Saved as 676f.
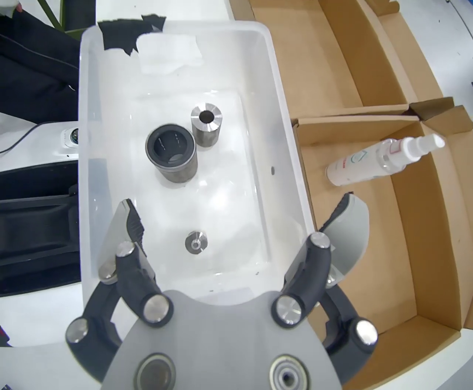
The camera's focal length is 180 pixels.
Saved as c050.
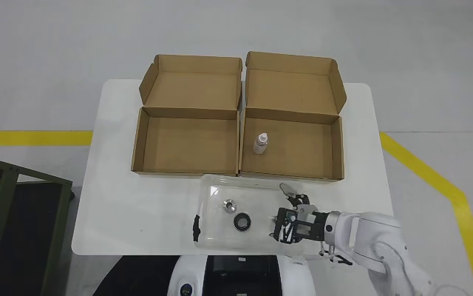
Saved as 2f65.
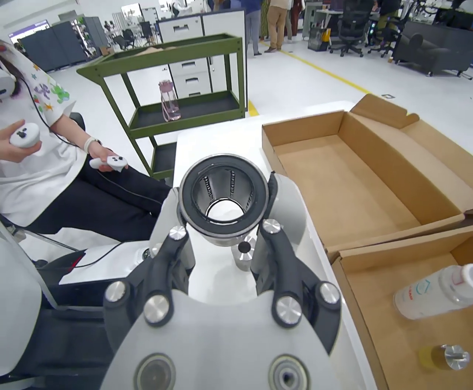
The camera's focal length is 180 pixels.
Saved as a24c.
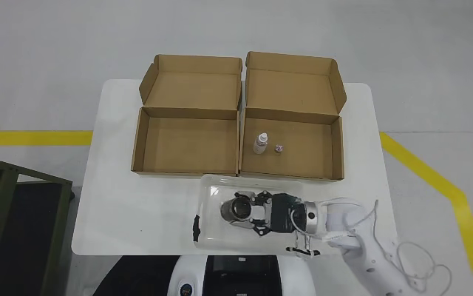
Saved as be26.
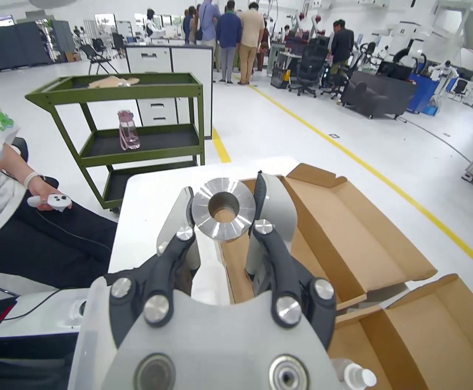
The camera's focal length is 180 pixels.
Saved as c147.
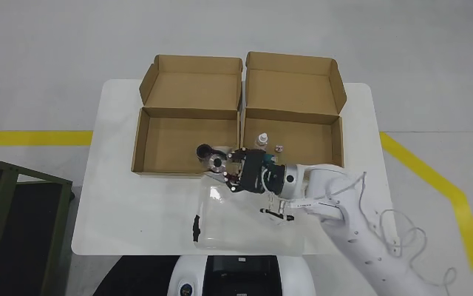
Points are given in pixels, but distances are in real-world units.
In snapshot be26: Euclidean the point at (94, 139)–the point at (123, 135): 9.8 inches
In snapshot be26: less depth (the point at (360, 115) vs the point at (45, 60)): The point at (360, 115)
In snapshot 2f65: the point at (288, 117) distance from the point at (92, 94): 154.4 inches
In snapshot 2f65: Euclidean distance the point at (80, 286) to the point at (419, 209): 34.3 inches
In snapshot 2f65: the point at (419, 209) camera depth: 10.7 inches
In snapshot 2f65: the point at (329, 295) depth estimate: 2.6 inches
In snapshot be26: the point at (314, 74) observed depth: 136.1 inches
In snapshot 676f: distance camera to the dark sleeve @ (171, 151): 8.7 inches
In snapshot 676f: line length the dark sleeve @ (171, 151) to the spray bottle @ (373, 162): 9.5 inches
